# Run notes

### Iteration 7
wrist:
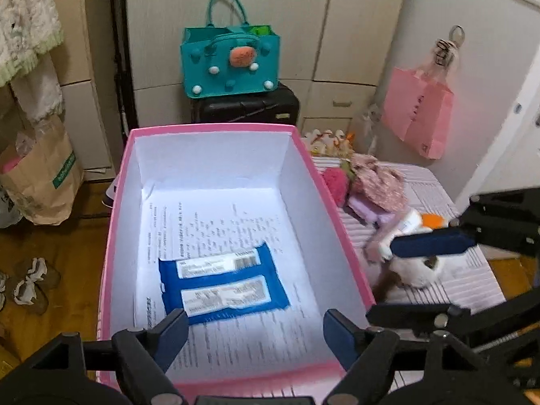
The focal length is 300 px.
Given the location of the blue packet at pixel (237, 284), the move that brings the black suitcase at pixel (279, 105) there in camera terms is 10.5 cm to the left, 49.3 cm down and 58.9 cm back.
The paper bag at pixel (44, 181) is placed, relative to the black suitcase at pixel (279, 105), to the left in this shot.
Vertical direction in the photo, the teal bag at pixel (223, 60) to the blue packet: down.
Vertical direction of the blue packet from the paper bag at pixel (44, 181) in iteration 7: down

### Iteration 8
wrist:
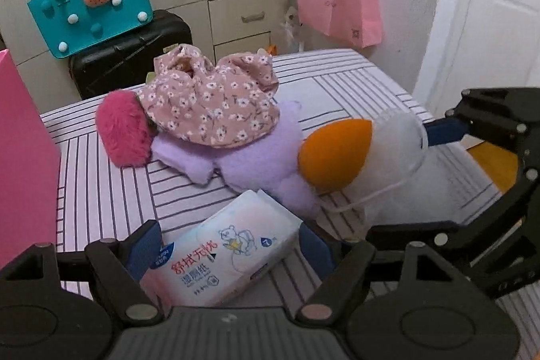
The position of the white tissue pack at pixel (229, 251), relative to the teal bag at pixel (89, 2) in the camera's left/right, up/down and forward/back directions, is 32.9 cm to the right, 41.8 cm down and 43.7 cm back.
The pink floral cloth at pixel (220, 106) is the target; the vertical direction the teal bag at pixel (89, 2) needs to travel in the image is down.
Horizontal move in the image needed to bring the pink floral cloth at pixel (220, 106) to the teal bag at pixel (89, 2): left.
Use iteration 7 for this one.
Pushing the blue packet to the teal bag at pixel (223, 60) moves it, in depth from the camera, farther
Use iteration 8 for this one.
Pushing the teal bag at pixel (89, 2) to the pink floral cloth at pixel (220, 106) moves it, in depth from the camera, closer
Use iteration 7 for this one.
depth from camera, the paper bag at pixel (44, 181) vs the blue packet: farther
